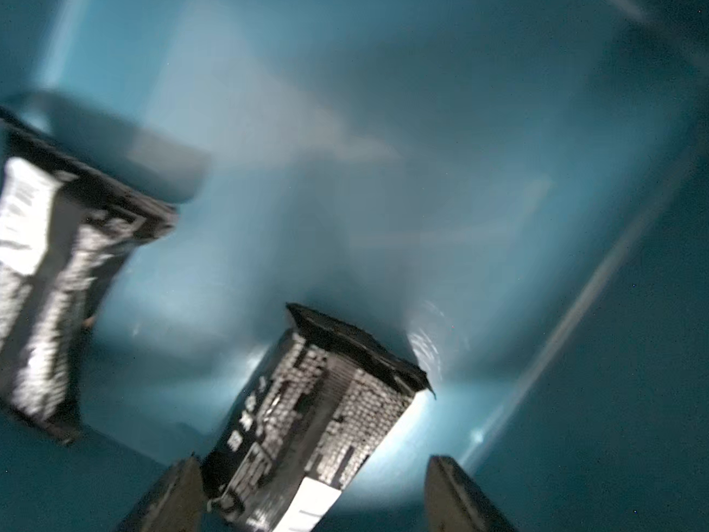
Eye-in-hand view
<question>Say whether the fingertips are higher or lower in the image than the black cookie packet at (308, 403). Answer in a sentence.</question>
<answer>In the image, the fingertips appear lower than the black cookie packet at (308, 403).</answer>
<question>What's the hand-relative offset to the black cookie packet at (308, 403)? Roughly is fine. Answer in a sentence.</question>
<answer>That's 0 centimetres to the left, 1 centimetre up and 2 centimetres forward.</answer>
